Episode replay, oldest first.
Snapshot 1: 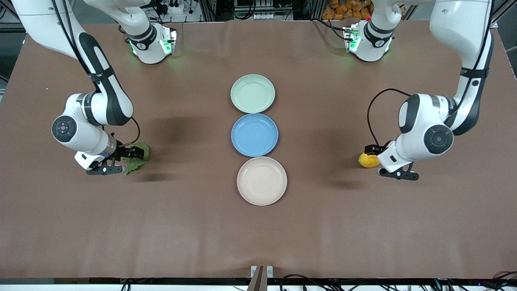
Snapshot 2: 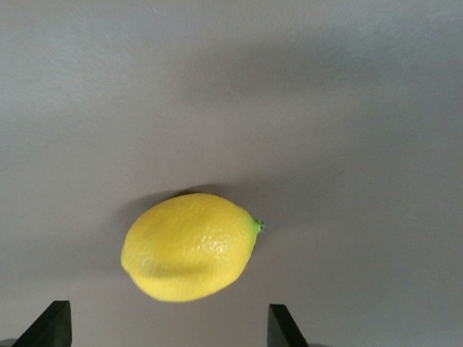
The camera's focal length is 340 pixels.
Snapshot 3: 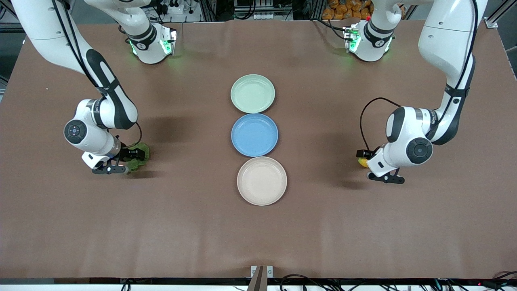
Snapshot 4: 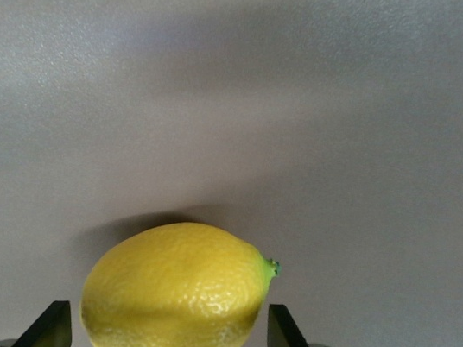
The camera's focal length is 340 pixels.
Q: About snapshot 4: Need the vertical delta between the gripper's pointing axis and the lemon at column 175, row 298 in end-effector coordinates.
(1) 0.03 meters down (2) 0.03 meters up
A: 2
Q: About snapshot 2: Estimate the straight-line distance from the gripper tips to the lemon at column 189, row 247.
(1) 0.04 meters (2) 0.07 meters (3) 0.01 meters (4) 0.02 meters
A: 1
